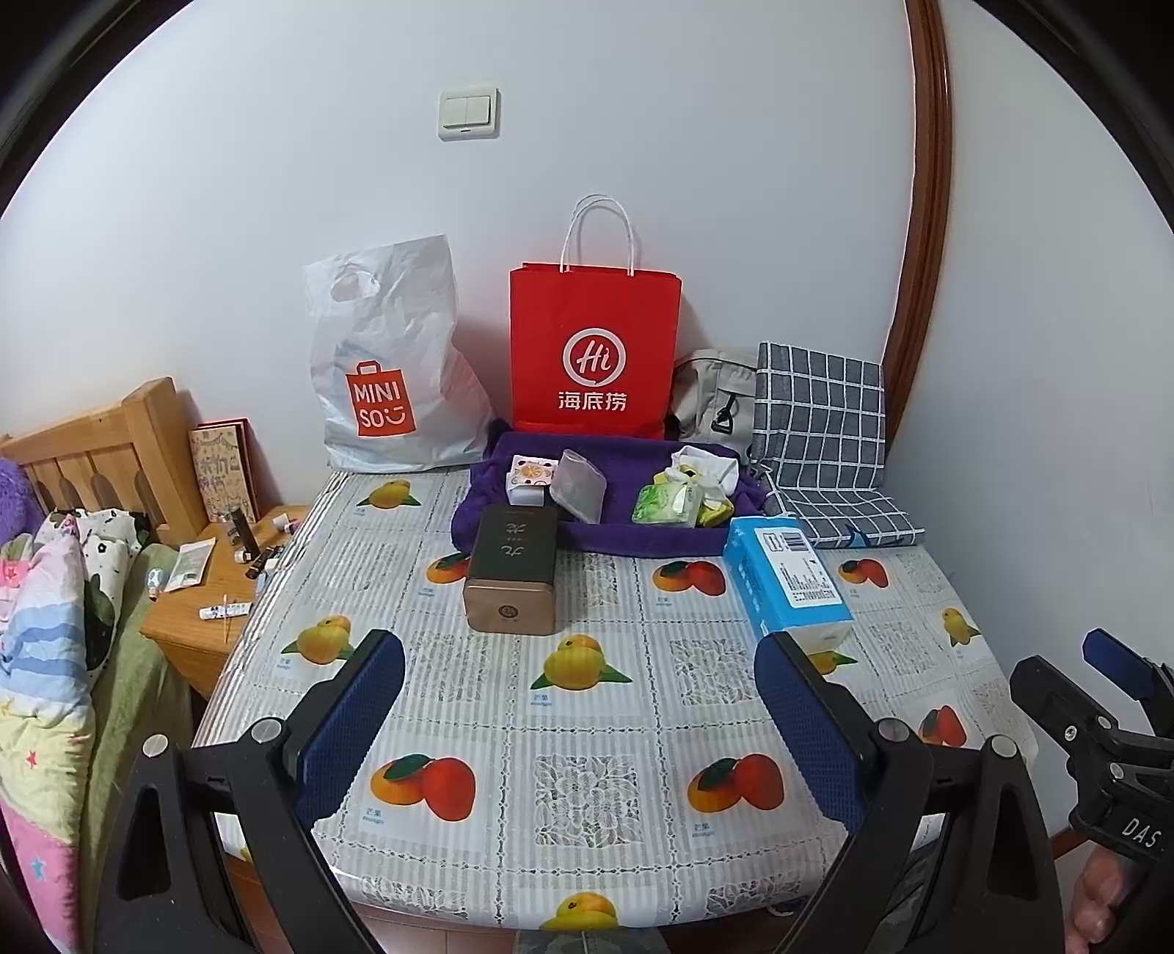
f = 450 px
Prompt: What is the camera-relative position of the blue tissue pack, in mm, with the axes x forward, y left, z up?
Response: (403, -201, -69)

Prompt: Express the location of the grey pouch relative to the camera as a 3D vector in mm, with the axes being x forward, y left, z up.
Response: (521, 2, 27)

